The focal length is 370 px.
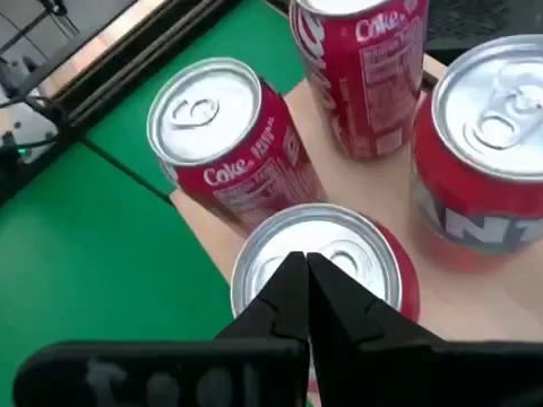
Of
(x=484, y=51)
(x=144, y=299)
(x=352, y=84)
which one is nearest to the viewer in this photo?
(x=484, y=51)

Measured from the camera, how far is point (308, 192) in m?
0.21

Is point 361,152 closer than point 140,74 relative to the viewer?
Yes

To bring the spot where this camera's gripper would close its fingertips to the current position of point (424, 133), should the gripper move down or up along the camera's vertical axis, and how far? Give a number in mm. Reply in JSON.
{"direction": "up", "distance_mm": 44}

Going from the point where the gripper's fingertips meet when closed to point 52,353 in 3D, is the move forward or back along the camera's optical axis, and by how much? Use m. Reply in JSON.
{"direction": "back", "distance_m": 0.075}

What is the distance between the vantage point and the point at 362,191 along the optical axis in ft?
0.85

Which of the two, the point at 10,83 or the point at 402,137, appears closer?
the point at 402,137

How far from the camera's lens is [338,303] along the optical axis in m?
0.07

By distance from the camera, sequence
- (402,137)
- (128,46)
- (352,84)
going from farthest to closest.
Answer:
(128,46)
(402,137)
(352,84)

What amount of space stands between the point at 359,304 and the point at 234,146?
93mm

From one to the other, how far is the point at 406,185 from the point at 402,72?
90mm

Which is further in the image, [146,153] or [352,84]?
[146,153]

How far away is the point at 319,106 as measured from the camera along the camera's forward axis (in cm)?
22.6

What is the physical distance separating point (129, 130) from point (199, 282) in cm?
20.1

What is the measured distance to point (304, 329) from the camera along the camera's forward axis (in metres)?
0.06

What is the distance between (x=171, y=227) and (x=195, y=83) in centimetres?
20.3

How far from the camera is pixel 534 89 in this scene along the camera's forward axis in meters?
0.12

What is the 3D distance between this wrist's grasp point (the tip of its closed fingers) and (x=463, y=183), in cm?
6.2

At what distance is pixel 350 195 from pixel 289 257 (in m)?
0.17

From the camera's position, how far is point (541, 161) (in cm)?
11.1

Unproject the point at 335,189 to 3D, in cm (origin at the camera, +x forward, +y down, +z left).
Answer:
(26.6, -1.0, -4.6)

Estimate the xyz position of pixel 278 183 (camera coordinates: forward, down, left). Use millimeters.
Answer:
(171, -9, -3)

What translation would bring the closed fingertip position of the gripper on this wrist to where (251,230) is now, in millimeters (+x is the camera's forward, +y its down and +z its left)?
(94, -4, 21)

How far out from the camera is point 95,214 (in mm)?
381

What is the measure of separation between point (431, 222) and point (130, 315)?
0.27 m

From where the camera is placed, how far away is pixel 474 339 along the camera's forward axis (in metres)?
0.21

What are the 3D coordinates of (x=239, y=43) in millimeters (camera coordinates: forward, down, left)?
(405, -177, 36)
